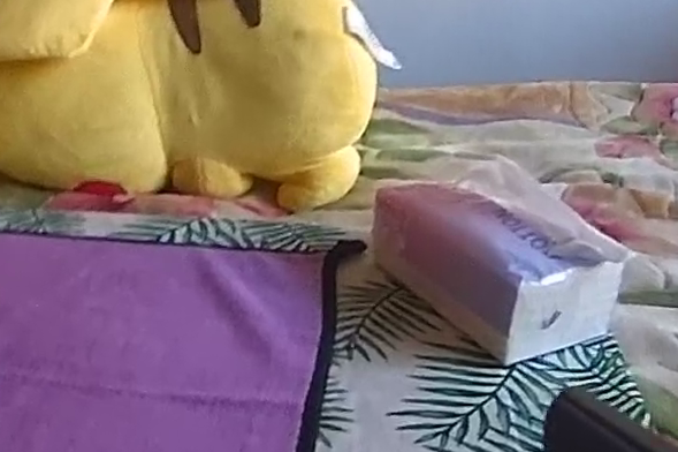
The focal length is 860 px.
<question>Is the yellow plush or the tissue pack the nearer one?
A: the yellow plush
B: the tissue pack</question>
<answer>B</answer>
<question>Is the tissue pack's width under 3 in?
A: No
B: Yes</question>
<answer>A</answer>
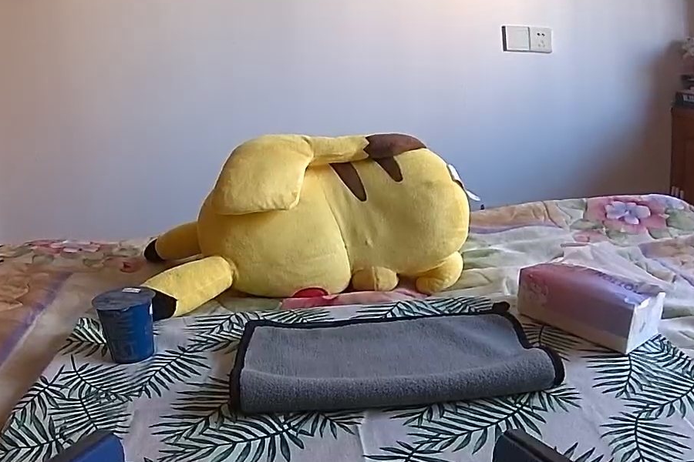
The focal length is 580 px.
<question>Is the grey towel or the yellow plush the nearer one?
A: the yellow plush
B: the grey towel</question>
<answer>B</answer>
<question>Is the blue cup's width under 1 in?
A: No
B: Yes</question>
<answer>A</answer>
